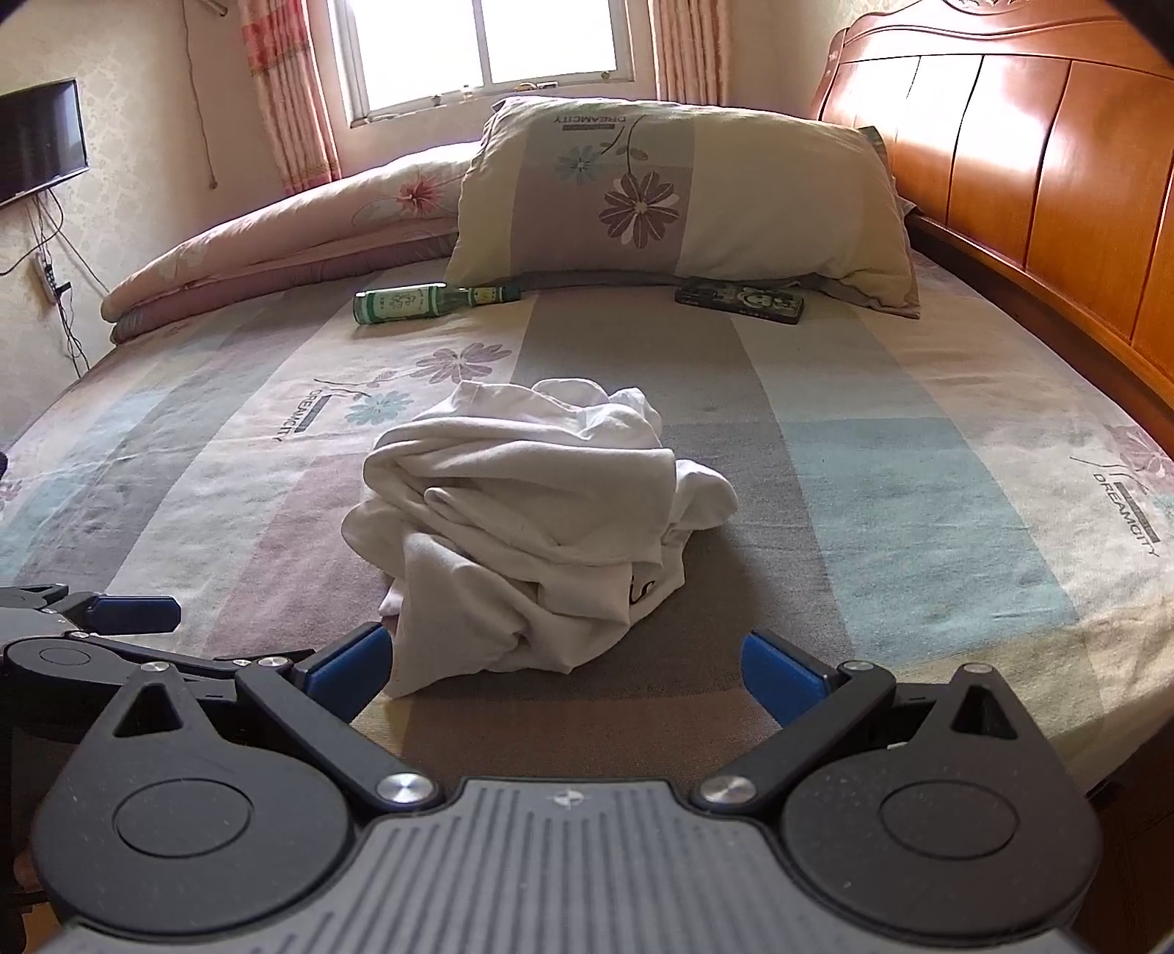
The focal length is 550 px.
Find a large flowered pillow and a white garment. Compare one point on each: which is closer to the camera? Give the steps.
Large flowered pillow: pixel (569, 183), depth ≈ 65.7 cm
White garment: pixel (532, 521), depth ≈ 26.5 cm
Depths: 26.5 < 65.7
Closer to the camera: white garment
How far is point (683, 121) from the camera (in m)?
0.633
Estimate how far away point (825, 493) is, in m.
0.361
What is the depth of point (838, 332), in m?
0.567
